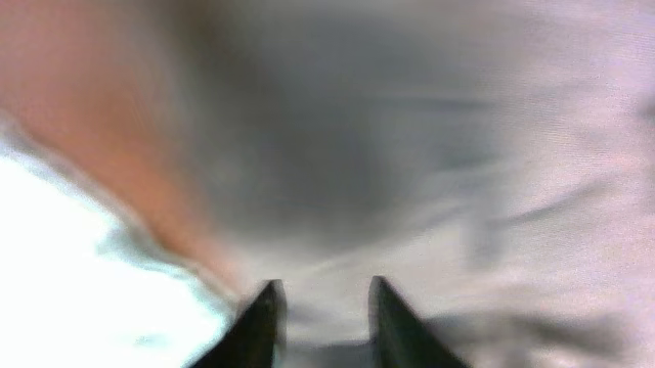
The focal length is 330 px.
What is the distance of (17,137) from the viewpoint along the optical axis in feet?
0.57

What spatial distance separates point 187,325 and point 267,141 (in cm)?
11.9

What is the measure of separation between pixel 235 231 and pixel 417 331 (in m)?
0.11

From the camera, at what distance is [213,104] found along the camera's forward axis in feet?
0.46

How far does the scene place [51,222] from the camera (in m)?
0.18

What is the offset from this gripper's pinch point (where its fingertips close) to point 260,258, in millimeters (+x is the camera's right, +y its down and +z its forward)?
(-30, 1, 64)

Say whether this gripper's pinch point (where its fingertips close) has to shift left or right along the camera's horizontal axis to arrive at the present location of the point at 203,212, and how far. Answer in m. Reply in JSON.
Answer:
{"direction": "left", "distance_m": 0.057}

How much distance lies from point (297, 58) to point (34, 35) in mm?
126

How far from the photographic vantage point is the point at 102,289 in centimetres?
19.2

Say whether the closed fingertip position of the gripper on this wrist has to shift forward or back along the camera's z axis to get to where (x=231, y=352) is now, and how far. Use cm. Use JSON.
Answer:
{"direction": "back", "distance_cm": 3.7}

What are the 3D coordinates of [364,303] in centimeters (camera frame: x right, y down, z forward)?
(1.9, 5.6, 15.5)

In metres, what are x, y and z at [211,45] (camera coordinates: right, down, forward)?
(-0.045, -0.055, 0.133)

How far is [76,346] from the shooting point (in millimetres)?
216

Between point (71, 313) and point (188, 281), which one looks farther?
point (71, 313)

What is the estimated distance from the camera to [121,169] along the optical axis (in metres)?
0.16

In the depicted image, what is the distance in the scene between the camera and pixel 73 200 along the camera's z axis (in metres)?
0.18

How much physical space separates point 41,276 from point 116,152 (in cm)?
11.2

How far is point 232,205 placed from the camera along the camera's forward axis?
15.3cm

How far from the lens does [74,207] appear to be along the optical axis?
0.582 feet

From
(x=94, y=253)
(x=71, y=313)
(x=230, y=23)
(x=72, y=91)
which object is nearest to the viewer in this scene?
(x=230, y=23)

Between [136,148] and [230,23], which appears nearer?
[230,23]

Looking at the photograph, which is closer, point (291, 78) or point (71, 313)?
point (291, 78)

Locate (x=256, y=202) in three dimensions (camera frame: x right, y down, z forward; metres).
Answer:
(-0.031, 0.009, 0.150)

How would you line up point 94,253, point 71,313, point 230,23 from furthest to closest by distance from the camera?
point 71,313 → point 94,253 → point 230,23

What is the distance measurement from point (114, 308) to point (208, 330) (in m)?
0.06

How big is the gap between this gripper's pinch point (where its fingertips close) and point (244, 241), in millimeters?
74

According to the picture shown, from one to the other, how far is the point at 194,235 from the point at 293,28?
10.6cm
